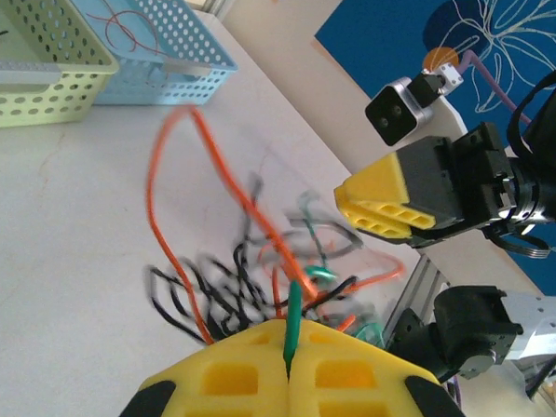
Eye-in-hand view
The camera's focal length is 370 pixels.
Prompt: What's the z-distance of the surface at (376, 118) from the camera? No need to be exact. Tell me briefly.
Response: The depth is 297 millimeters.

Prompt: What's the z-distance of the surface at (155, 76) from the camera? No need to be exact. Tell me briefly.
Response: The depth is 432 millimeters.

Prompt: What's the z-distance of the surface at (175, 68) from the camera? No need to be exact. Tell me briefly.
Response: The depth is 435 millimeters.

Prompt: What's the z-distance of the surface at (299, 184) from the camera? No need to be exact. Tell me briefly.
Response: The depth is 605 millimeters.

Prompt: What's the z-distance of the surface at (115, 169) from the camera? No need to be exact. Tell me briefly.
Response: The depth is 387 millimeters.

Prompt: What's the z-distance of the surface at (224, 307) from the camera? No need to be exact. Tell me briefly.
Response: The depth is 368 millimeters.

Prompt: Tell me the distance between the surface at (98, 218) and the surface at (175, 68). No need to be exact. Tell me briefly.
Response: I get 205 millimeters.

